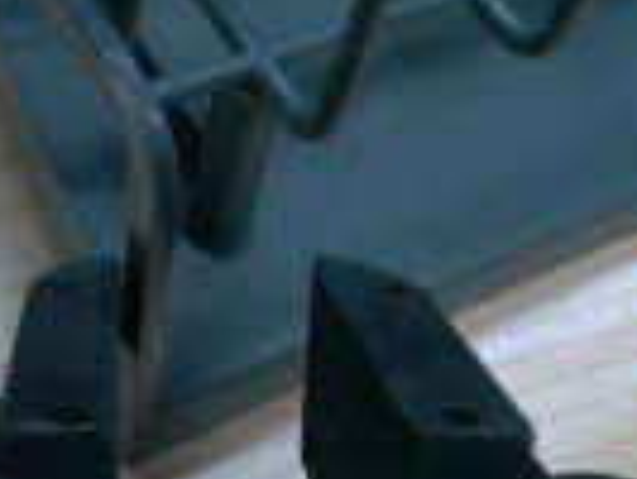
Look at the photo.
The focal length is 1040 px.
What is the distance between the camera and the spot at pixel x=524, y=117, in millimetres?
141
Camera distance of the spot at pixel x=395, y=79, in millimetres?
137
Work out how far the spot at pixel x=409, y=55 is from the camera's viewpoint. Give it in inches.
5.5
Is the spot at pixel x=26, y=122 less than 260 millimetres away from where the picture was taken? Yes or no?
yes
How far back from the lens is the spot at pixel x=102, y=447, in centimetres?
7.0
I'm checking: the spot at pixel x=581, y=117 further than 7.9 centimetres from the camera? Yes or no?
yes
